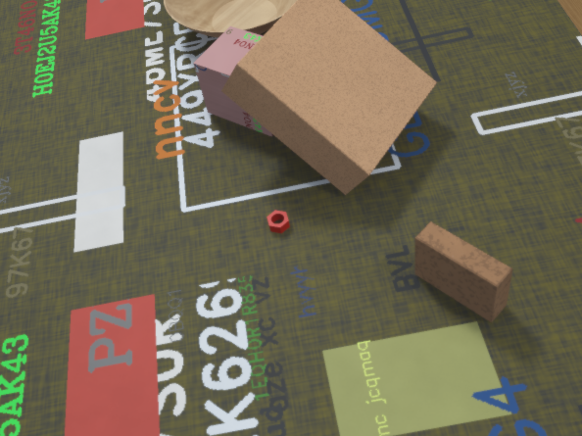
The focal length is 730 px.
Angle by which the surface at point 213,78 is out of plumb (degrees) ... 0 degrees
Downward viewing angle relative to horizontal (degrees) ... 51 degrees
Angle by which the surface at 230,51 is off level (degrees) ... 0 degrees
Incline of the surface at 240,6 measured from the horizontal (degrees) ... 0 degrees
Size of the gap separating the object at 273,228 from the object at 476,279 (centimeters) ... 8.6cm
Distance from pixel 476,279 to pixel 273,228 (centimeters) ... 13.4cm
